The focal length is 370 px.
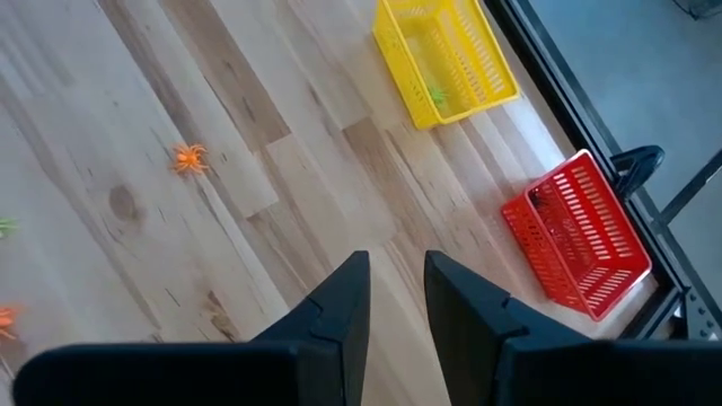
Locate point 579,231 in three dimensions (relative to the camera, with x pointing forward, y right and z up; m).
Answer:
(0.444, 0.257, -0.035)

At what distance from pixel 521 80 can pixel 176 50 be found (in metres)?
0.398

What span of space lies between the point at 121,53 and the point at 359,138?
223 millimetres

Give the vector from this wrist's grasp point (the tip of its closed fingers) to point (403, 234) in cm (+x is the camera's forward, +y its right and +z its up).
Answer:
(26.1, 2.5, -1.3)

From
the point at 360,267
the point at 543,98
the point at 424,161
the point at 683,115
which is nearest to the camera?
the point at 360,267

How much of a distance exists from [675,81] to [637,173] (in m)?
2.267

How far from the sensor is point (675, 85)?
2.089 metres

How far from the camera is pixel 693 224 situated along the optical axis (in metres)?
1.881

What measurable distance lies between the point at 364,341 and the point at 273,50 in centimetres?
34.5

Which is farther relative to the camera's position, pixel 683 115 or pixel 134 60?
pixel 683 115

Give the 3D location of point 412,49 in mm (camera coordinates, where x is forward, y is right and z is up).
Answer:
(421, 51, 178)

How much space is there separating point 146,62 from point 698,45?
3082 millimetres

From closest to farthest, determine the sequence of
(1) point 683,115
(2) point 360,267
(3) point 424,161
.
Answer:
(2) point 360,267
(3) point 424,161
(1) point 683,115

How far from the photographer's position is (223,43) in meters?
0.347

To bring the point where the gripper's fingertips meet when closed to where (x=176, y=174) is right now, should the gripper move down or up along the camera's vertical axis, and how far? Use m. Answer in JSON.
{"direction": "up", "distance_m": 0.043}

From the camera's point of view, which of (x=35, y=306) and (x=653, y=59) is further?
(x=653, y=59)

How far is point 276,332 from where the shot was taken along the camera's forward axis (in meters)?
0.061

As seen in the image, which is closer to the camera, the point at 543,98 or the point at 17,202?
the point at 17,202

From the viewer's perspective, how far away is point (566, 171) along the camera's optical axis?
16.62 inches

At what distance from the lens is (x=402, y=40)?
35.3cm

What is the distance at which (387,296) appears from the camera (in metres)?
0.351

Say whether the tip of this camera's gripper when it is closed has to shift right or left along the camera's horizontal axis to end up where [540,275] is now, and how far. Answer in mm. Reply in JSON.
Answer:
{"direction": "right", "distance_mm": 183}

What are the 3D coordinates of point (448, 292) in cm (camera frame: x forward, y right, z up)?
(8.4, 1.8, -2.1)

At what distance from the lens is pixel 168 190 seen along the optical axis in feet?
1.001

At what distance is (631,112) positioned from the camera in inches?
75.16

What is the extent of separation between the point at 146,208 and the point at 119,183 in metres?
0.029

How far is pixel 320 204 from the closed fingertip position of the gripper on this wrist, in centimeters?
24.5
